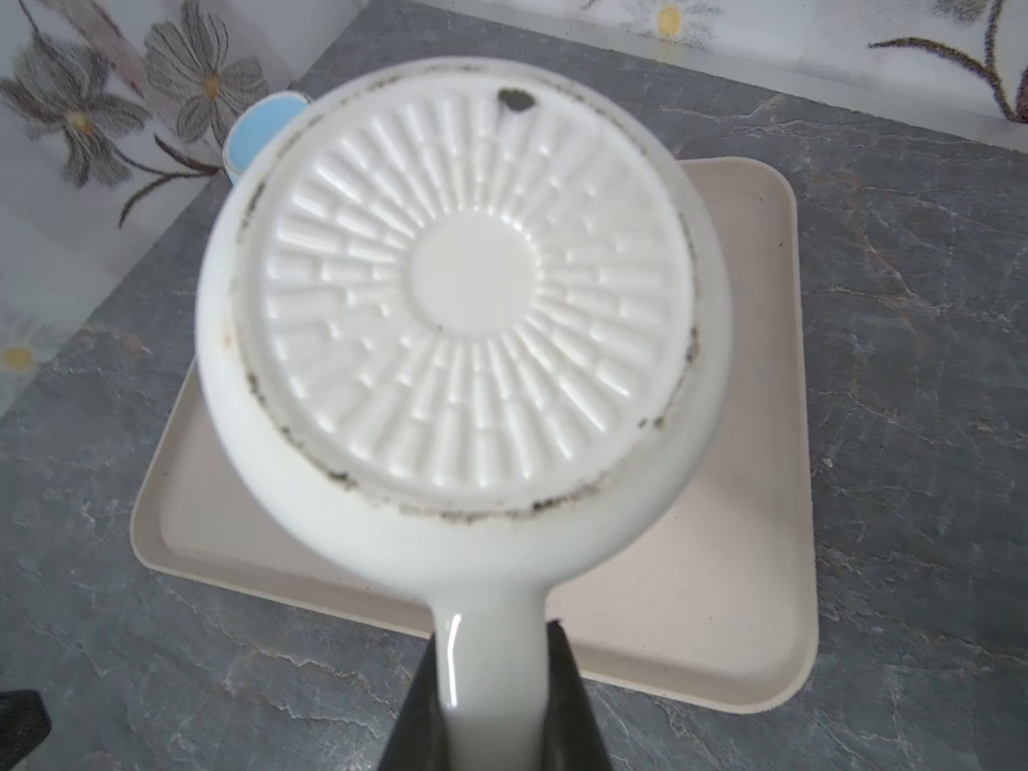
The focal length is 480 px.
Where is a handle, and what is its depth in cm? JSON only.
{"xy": [488, 624], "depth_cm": 7.1}
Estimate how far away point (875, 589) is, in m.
0.205
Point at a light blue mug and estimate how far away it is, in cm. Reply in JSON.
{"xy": [263, 115], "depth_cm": 26.4}
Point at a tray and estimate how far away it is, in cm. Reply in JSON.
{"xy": [690, 621], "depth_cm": 21.5}
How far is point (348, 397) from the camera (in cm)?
7.2
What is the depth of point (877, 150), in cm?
27.8
